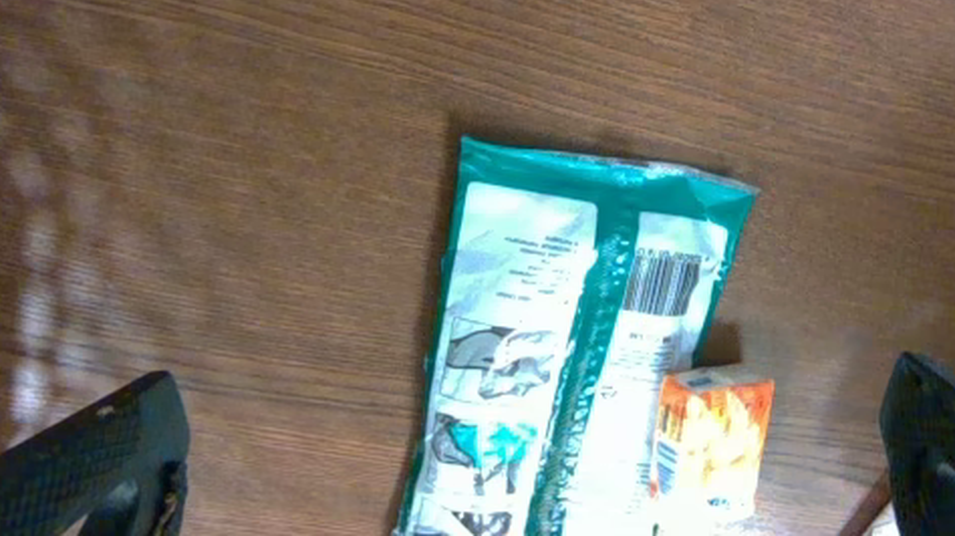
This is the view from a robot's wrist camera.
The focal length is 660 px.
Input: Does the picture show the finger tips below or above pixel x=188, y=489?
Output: Above.
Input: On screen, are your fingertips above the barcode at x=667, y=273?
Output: No.
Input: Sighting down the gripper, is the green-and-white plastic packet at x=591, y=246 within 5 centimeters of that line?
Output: no
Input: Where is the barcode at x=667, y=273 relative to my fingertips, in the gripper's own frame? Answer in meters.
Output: 0.069 meters to the right, 0.103 meters down, 0.185 meters forward.
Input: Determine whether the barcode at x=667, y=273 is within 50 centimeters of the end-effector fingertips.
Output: yes
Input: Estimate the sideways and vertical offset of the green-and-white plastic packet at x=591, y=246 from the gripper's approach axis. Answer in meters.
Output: 0.032 meters to the right, 0.087 meters down.
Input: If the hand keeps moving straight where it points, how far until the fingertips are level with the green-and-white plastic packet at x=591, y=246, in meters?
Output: 0.182 meters.
